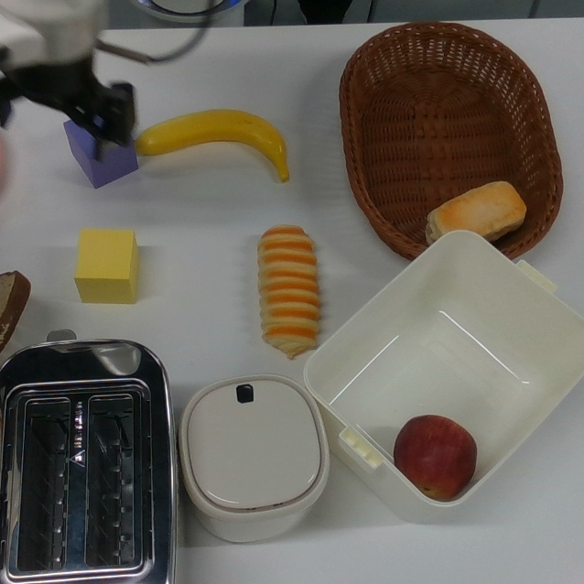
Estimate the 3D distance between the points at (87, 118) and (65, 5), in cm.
16.1
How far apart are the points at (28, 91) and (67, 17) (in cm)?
10.3
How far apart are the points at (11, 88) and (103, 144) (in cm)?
9.6
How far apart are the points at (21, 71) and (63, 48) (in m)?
0.057
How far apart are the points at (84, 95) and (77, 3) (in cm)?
12.8
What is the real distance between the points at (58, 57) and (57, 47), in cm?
1.2
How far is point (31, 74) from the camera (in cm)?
63.4
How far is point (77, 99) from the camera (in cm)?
69.5
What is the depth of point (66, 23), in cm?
57.4
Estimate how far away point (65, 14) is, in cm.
56.6
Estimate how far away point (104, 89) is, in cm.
69.2
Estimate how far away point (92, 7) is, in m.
0.579
